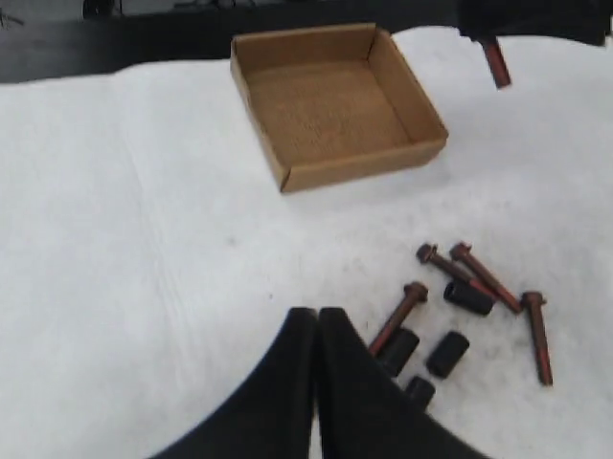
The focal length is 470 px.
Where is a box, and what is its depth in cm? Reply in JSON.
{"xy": [364, 167], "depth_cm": 40.2}
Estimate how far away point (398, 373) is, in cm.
33.4
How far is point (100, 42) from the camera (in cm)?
44.4
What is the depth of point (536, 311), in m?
0.381
